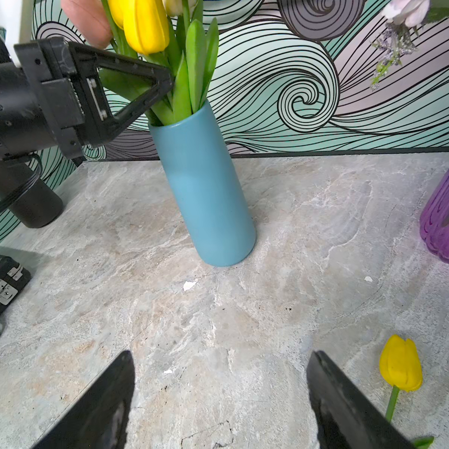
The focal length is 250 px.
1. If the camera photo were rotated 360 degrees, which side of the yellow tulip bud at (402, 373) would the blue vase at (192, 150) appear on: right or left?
left
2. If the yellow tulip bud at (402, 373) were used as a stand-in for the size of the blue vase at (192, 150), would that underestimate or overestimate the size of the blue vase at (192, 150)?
underestimate
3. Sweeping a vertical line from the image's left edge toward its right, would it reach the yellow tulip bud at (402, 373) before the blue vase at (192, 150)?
no
